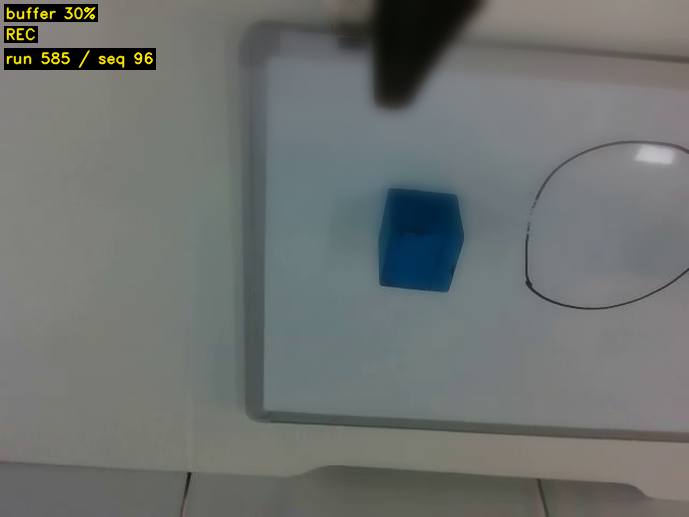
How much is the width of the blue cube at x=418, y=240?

5.8 centimeters

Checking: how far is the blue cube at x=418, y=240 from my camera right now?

42.5 centimeters

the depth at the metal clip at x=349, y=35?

38.4 centimeters

